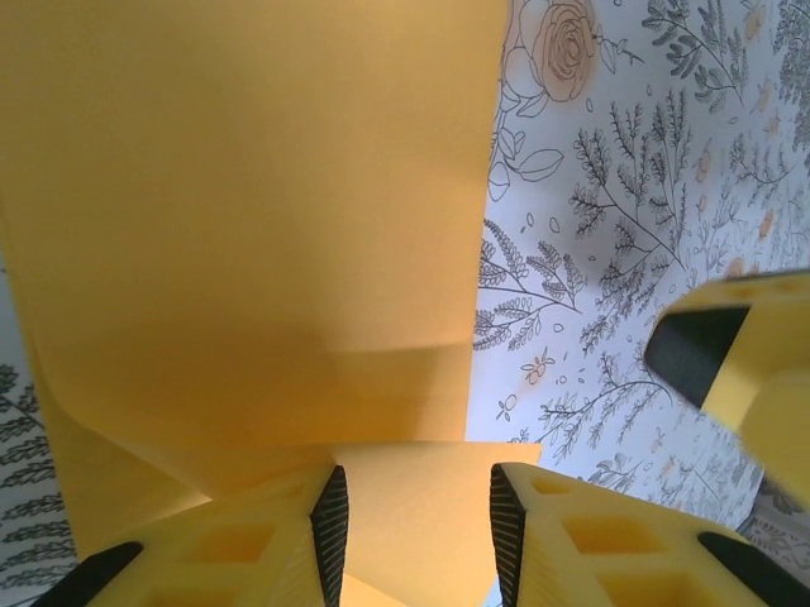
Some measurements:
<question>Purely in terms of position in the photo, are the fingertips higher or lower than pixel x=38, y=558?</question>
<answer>higher</answer>
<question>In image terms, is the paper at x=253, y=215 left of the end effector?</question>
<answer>yes</answer>
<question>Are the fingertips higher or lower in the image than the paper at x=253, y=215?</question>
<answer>lower</answer>
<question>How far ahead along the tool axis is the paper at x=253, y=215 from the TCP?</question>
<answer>approx. 0.016 meters</answer>
